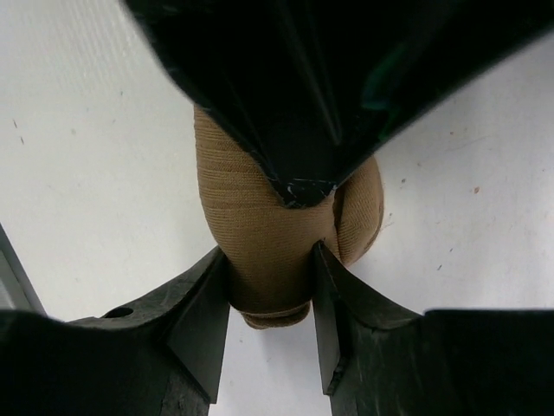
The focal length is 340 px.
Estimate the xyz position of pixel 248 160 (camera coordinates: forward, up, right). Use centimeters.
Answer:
(11.0, 1.5, -1.1)

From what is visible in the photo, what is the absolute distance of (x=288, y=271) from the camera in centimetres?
12.2

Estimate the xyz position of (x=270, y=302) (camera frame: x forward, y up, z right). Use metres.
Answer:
(0.123, -0.034, -0.005)

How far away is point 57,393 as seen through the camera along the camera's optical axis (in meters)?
0.040

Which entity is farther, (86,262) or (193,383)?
(86,262)

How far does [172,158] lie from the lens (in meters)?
0.155

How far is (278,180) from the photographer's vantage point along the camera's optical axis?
10.2cm

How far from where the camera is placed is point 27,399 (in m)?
0.035

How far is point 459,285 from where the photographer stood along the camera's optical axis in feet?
0.535

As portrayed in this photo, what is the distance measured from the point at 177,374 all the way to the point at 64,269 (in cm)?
14.6

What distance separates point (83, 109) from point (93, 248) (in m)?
0.070

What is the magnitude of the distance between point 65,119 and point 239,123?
0.390 ft

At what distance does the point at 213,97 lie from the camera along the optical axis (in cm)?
7.1

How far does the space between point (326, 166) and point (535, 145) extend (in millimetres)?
102

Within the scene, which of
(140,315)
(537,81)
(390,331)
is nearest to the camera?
(390,331)

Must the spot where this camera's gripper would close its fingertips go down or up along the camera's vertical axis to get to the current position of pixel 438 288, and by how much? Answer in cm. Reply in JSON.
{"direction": "down", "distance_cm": 2.1}

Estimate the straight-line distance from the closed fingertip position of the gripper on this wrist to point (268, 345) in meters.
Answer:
0.068

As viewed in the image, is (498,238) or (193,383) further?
(498,238)

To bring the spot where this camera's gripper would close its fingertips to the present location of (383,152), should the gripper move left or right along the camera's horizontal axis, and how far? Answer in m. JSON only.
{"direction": "right", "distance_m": 0.048}

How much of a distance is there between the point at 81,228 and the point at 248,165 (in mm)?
114

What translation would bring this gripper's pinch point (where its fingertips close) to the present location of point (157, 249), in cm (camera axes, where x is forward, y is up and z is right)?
(2.3, -0.3, -5.9)

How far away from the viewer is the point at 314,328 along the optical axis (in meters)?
0.179

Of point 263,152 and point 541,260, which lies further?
point 541,260

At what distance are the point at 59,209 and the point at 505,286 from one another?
223 mm

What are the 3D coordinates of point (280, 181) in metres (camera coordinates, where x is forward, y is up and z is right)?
(0.102, 0.007, -0.001)

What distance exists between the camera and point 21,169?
6.50 inches

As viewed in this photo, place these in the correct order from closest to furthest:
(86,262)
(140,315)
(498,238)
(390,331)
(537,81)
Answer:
(390,331) → (140,315) → (537,81) → (498,238) → (86,262)
